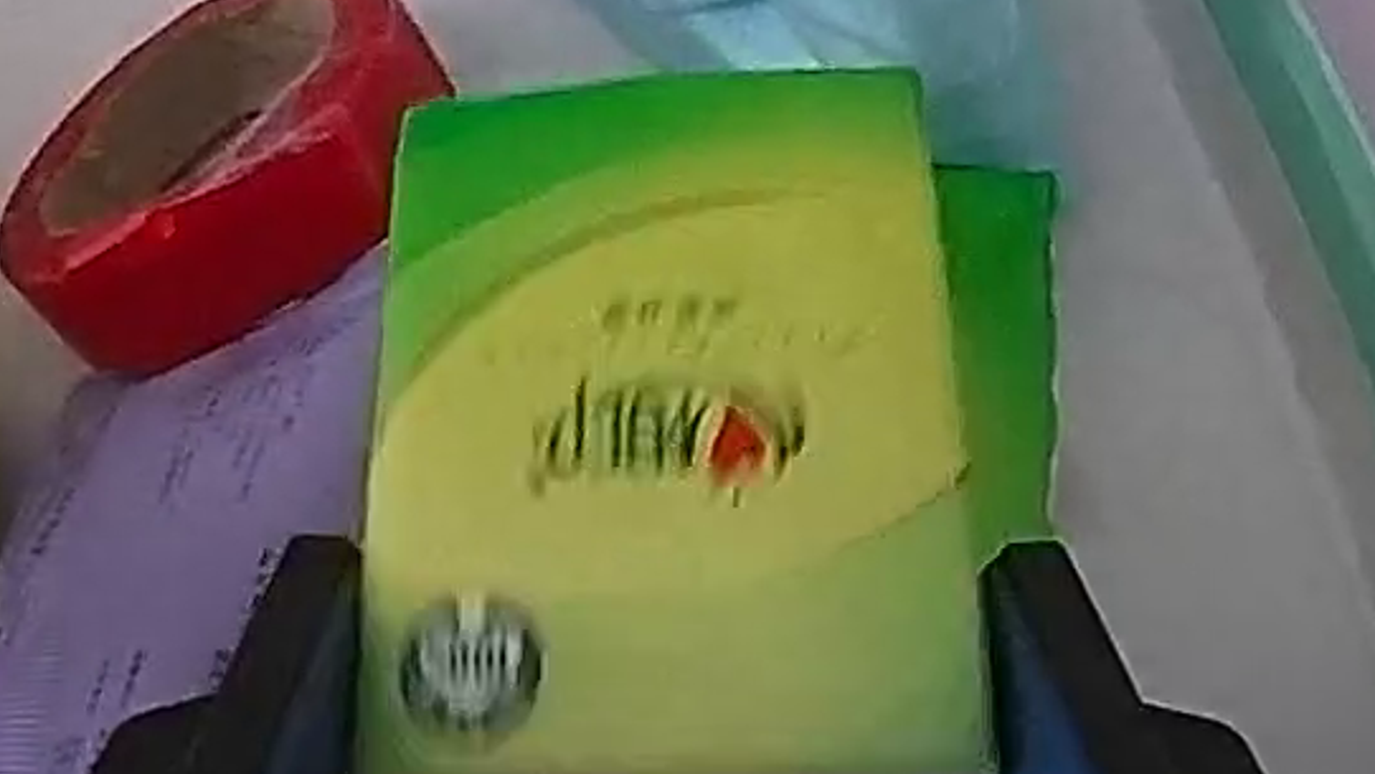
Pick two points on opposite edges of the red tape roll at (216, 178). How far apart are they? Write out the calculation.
Physical size ≈ 5.5 cm
Edge pixels: (17, 293), (426, 43)
Size in pixels = √((426 − 17)² + (293 − 43)²) = 479 px
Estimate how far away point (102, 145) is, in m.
0.185
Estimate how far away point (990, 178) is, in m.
0.153
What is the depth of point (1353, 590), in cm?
14.5
